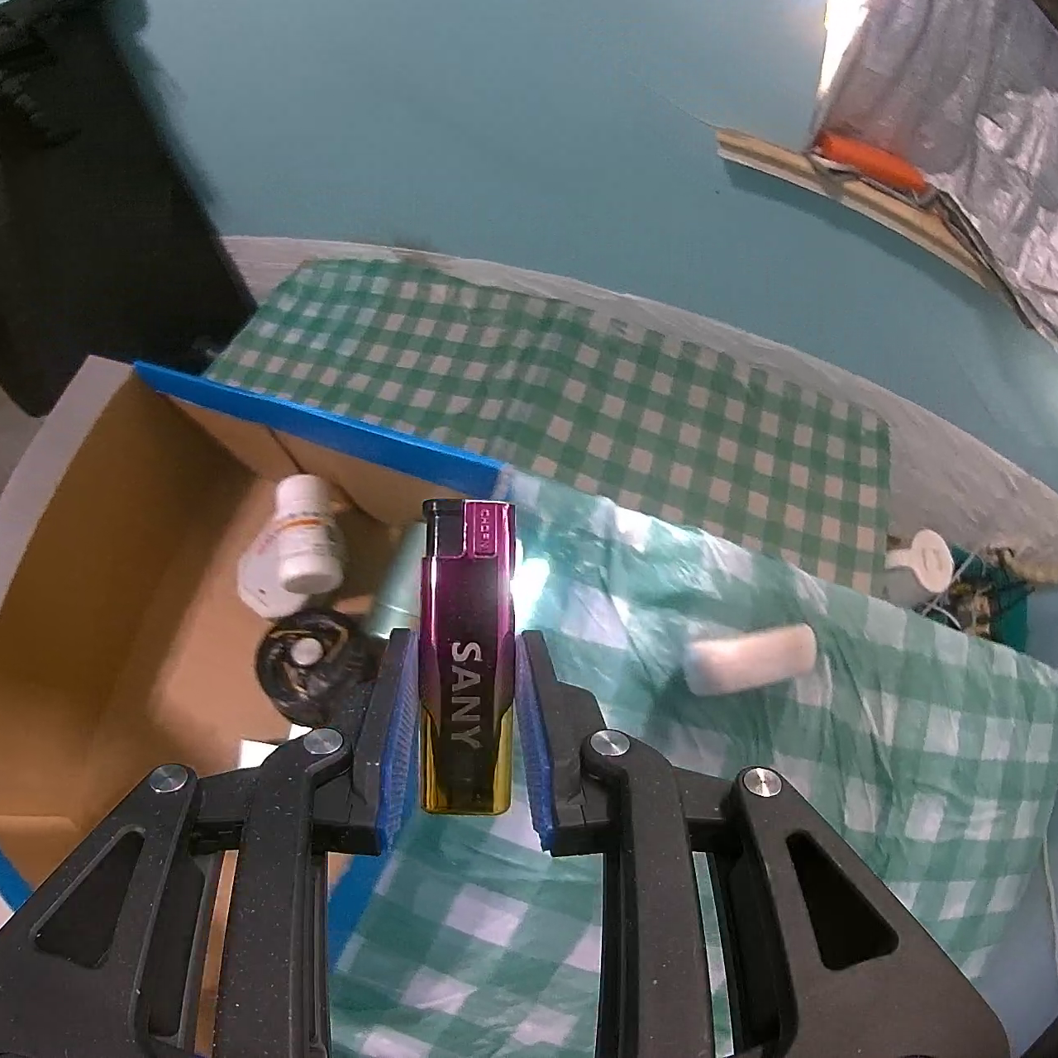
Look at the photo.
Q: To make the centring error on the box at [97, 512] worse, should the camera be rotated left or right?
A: Right.
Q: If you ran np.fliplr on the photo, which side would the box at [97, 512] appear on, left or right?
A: Right.
